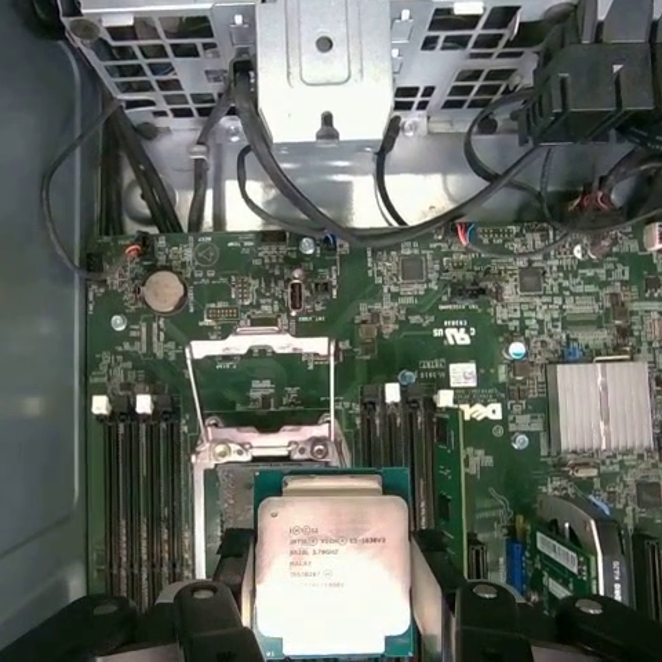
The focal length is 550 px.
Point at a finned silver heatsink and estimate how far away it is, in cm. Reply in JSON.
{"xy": [599, 400], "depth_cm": 25.5}
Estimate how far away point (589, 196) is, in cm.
26.2
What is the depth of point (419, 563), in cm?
13.7
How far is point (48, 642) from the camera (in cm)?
9.3
